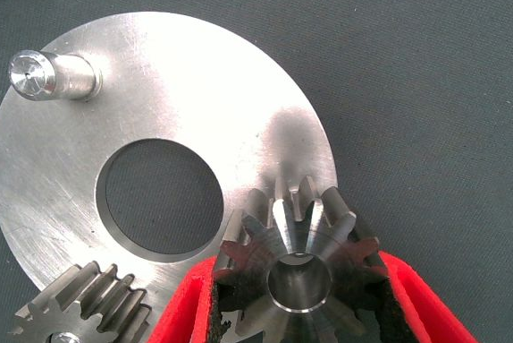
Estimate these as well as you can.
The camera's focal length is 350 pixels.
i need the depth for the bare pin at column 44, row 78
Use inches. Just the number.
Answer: 4.1
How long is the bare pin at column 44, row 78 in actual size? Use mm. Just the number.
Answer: 29
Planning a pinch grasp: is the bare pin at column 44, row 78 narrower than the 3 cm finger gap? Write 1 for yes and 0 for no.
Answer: 1
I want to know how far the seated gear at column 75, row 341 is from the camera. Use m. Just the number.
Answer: 0.123
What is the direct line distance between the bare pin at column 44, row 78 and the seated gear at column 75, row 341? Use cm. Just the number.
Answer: 9.1
